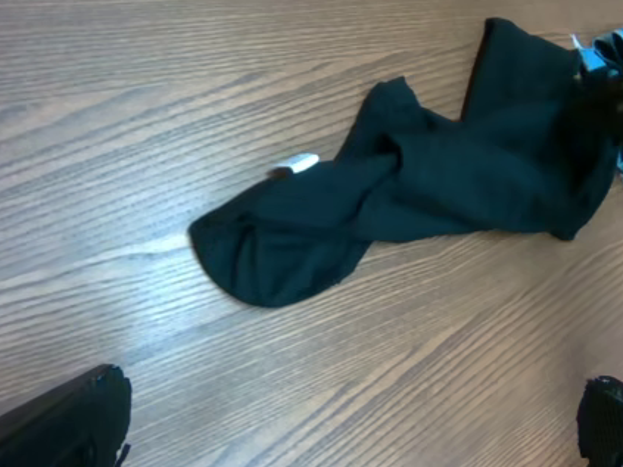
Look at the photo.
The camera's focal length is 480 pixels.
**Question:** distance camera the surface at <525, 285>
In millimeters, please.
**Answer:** Approximately 502 millimeters

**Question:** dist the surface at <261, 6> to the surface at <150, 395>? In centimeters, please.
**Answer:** Approximately 34.5 centimeters

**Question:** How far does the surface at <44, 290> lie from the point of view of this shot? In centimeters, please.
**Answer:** Approximately 34.4 centimeters

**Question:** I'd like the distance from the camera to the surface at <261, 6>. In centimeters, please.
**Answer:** Approximately 44.4 centimeters

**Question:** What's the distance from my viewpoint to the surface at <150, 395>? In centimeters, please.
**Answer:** Approximately 35.6 centimeters

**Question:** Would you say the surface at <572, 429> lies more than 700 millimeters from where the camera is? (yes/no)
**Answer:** No

